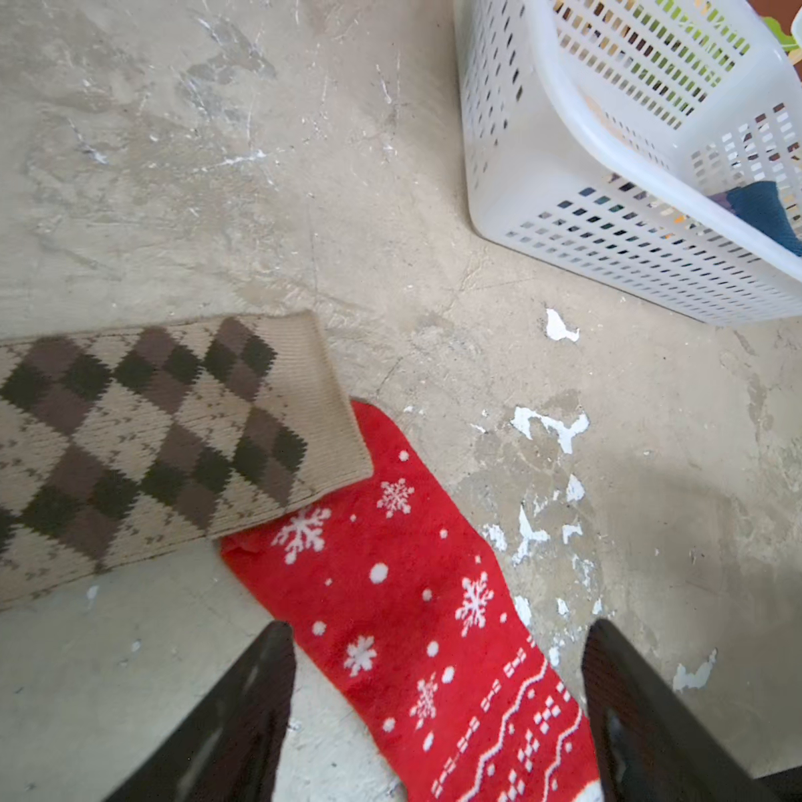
The axial distance from the jaws to the brown argyle sock located at (52, 452) is 5 cm.
The up/down move of the end effector in its own frame that lines it up with the white basket located at (609, 208) is 6 cm up.
The arm's lateral step to align the jaws with the white basket located at (609, 208) is 8 cm right.
In the plane perpendicular to the gripper's axis, the tool must move to align with the brown argyle sock located at (52, 452) by 12 cm left and 1 cm up.
Moving straight along its axis, the tool tip reaches the level of the white basket located at (609, 208) after 18 cm.
